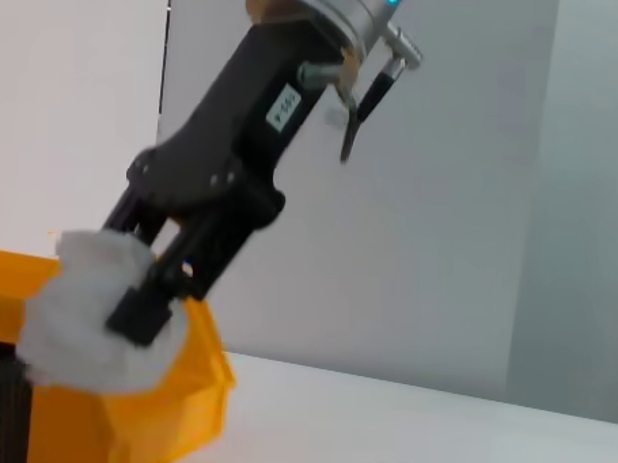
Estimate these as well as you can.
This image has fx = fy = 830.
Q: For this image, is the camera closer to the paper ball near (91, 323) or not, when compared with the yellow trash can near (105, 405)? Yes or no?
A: yes
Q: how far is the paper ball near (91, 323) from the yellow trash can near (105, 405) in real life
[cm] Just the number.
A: 9.1
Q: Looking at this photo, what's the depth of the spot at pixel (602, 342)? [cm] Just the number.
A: 264.9
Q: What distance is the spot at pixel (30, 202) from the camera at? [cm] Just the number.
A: 70.3
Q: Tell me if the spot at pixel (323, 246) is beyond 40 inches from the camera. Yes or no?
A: no
